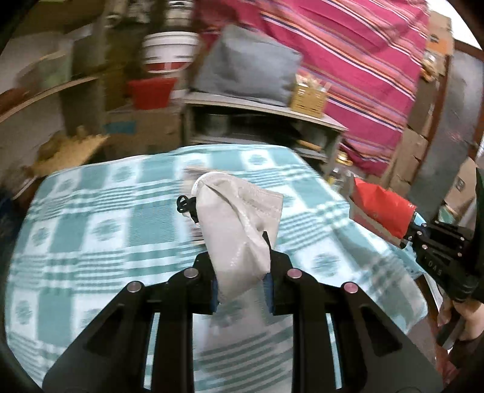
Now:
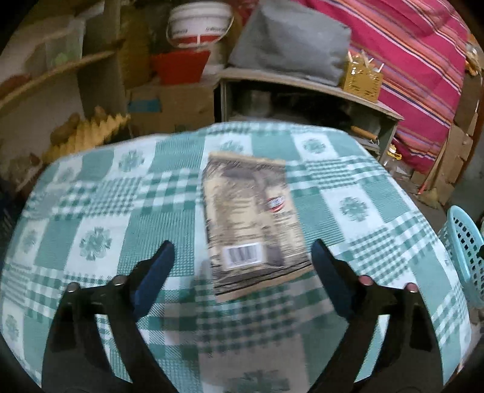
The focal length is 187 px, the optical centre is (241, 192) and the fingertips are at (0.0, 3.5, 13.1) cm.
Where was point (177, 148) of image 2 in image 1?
[158, 165]
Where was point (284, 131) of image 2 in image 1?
[235, 150]
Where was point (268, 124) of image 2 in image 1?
[223, 145]
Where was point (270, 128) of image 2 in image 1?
[225, 148]
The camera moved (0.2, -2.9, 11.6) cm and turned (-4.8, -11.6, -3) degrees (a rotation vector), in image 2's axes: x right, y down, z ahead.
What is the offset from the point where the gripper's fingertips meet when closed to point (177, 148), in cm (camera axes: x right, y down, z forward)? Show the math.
In image 1: (158, 165)
Lens distortion: too large to triangulate
Depth ≈ 27.9 cm
Right of the camera ≈ -10.3 cm
Down from the camera ≈ -6.9 cm
Offset = (right, down, depth) - fingertips = (-10.3, -6.9, 27.9) - (0.0, 3.5, 13.1) = (-10.3, -10.4, 14.8) cm
Would closing now pinch that exact spot? no
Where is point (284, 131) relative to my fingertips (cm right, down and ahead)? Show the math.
In image 1: (235, 150)
Lens distortion: small
With the camera's turn undone = (235, 150) rotated by (4.8, 11.6, 3) degrees = (276, 133)
Disparity in x = 276 - 284 = -8 px, too small to triangulate
Depth ≈ 33.5 cm
Right of the camera ≈ 8.0 cm
Down from the camera ≈ -11.5 cm
Offset = (right, down, depth) - fingertips = (8.0, -11.5, 33.5) - (0.0, 3.5, 13.1) = (8.0, -15.0, 20.4) cm
Would closing now pinch that exact spot? no
